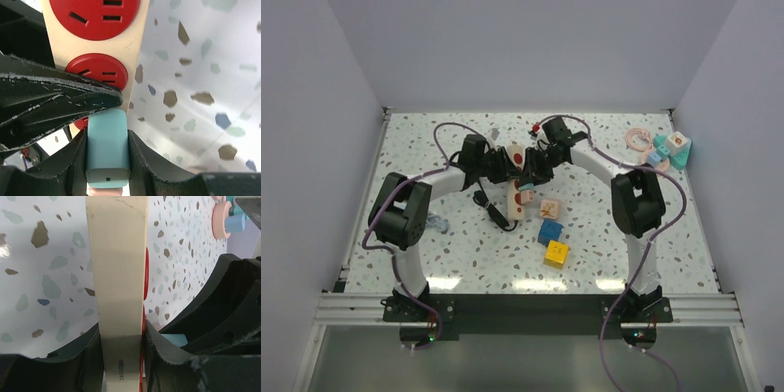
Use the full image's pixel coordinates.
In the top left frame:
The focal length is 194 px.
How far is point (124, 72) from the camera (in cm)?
10.7
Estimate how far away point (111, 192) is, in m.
0.129
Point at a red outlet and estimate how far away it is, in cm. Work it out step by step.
Pixel: (97, 71)
Opposite edges: (74, 59), (127, 76)
Size in the image = √((127 - 74)² + (76 - 59)²) = 56 px
True size ≈ 3.1 cm
Depth = focal length × true size / size in the image = 194 × 3.1 / 56 = 10.7 cm
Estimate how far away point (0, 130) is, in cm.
11.5
